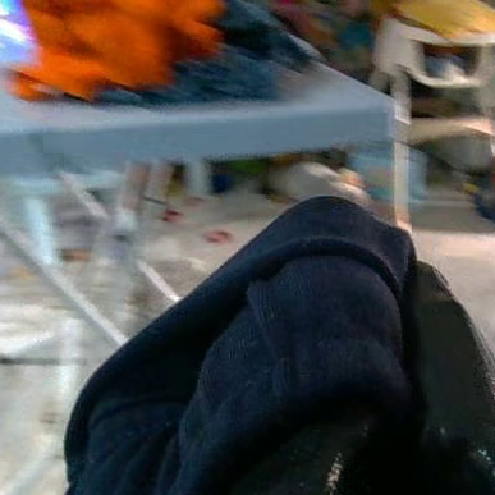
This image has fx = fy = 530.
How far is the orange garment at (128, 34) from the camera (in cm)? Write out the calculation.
Physical size ~ 18.4 cm
Opposite edges: (35, 34), (220, 34)
Size in the image = 220 - 35 = 185 px
Distance from the camera = focal length * physical size / size in the image = 530 * 18.4 / 185 = 52.7 cm
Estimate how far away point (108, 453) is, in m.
0.100
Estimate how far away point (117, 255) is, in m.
0.849
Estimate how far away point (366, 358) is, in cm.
6.1
